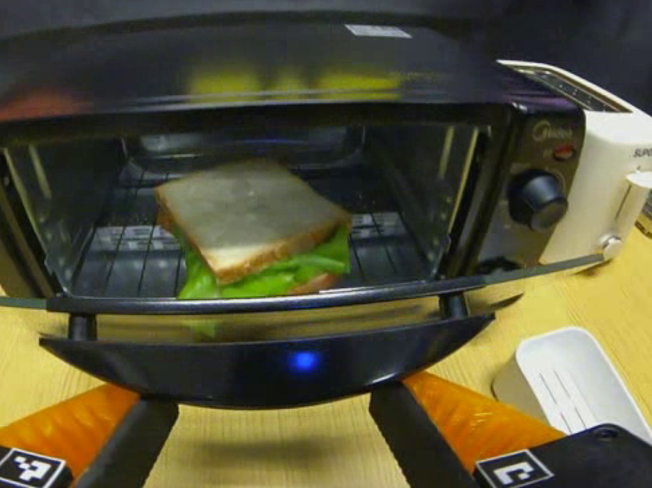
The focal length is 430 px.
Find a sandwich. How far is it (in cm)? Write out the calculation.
Pixel: (260, 231)
Opposite edges: (173, 234), (349, 222)
Size in pixels = √((349 - 173)² + (234 - 222)²) = 176 px
Real size ≈ 10.6 cm
Distance = focal length · real size / size in pixels = 430 · 10.6 / 176 = 25.9 cm
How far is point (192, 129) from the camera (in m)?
0.171
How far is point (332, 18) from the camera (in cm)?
54.7
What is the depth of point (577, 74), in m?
0.600
